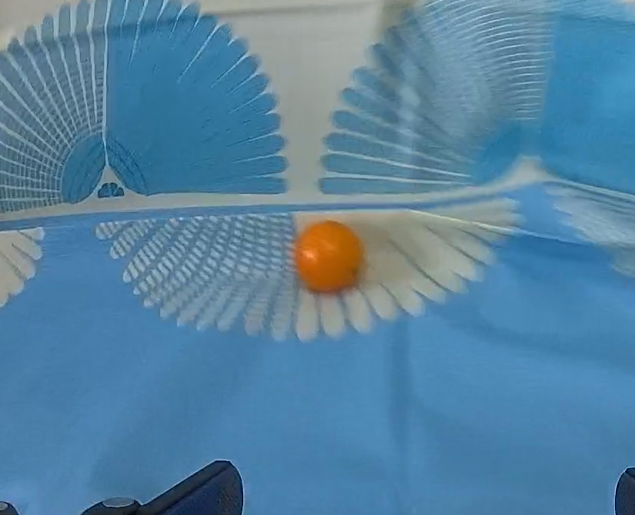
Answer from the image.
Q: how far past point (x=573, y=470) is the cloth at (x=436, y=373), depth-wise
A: 5.3 cm
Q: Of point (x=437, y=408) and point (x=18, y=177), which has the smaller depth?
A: point (x=437, y=408)
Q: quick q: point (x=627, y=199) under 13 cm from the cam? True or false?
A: false
